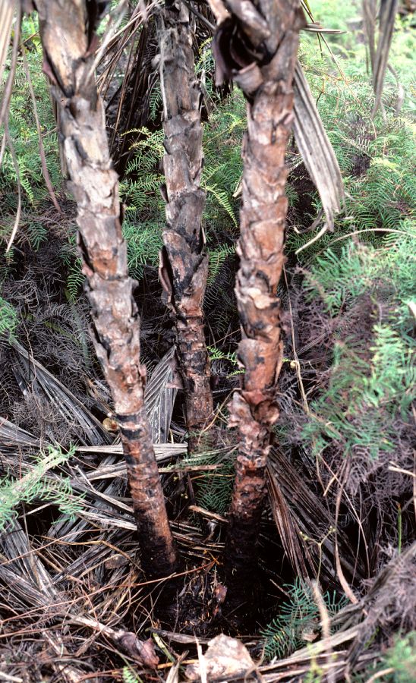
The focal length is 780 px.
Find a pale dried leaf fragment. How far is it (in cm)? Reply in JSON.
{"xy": [316, 149], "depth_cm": 146.8}
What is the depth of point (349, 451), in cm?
154.1
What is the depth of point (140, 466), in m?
1.62
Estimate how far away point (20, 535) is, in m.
1.78
